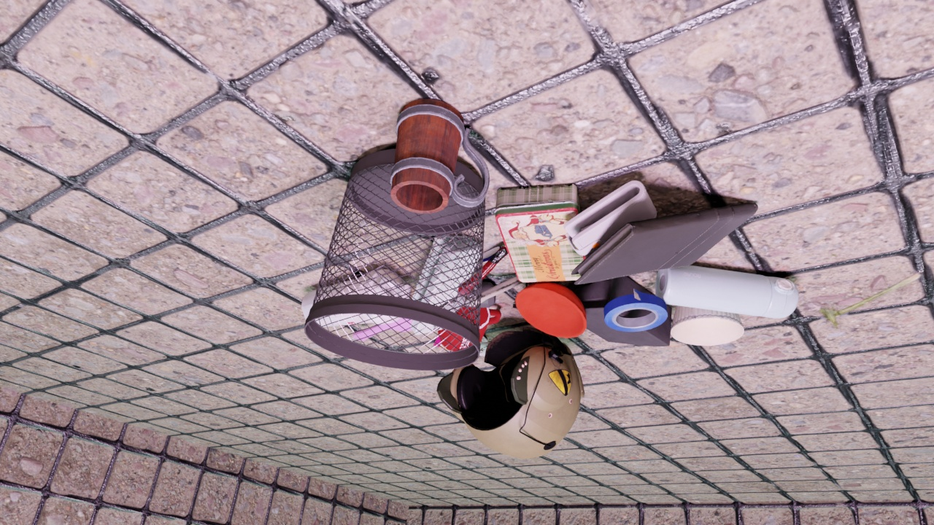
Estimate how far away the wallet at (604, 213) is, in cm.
89.6
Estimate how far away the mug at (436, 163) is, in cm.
78.1
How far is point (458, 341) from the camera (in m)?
1.19
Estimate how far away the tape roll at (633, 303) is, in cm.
103.4
